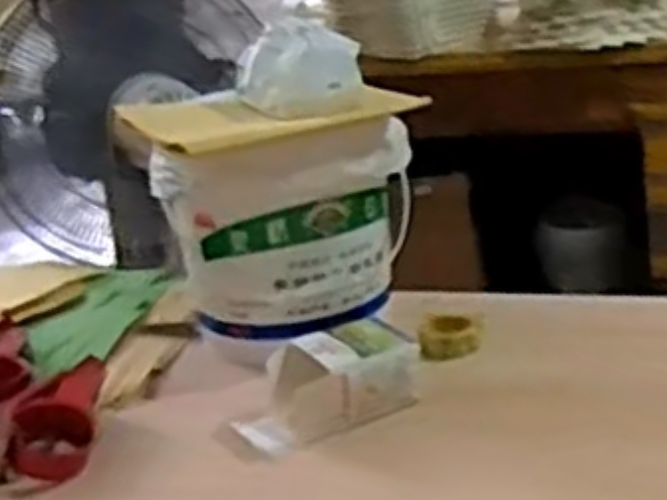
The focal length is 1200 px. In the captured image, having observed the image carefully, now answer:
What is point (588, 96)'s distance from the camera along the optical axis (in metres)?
2.77

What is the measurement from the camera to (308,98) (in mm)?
1228

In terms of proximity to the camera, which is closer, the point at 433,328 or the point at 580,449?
the point at 580,449

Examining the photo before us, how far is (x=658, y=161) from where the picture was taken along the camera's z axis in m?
2.76

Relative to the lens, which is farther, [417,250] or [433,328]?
[417,250]

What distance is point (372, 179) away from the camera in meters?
1.25

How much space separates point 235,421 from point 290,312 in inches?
5.70

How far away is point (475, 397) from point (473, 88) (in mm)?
1660

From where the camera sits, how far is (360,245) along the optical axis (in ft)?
4.19

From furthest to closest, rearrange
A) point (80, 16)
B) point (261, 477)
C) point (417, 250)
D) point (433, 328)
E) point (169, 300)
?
point (417, 250) > point (80, 16) > point (169, 300) > point (433, 328) > point (261, 477)

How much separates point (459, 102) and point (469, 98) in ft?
0.08

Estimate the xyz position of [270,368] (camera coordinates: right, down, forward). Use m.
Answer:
(-0.058, 0.112, 1.179)

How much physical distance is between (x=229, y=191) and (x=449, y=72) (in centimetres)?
159.9

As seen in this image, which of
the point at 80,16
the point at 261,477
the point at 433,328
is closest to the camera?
the point at 261,477

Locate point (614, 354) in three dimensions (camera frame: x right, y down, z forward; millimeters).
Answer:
(286, 107, 1219)

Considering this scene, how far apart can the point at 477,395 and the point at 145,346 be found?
0.40m

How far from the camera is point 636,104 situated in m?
2.82

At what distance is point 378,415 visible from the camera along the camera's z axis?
1152 mm

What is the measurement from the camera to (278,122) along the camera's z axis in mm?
1236

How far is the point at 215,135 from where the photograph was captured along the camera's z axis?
4.060 feet

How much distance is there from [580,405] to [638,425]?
0.196 feet

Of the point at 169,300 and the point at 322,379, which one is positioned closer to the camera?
the point at 322,379

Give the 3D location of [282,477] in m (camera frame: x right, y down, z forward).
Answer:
(-0.043, 0.200, 1.097)
